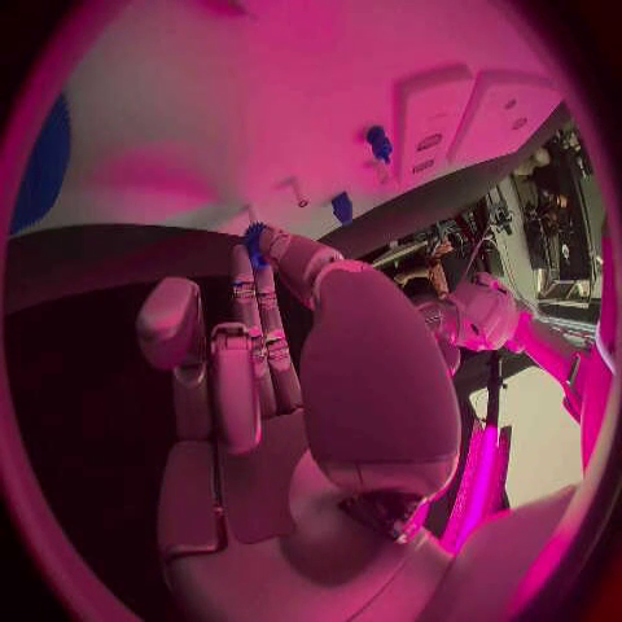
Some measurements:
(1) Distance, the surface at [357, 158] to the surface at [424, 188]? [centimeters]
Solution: I get 16.8 cm.
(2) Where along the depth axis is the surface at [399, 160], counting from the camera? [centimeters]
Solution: About 12.3 cm.
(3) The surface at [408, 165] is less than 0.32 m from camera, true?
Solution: Yes
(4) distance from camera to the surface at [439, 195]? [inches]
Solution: Somewhere near 9.5 in.
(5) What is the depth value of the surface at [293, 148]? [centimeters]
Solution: Looks like 9.3 cm.
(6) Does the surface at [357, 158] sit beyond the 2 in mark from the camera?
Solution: Yes
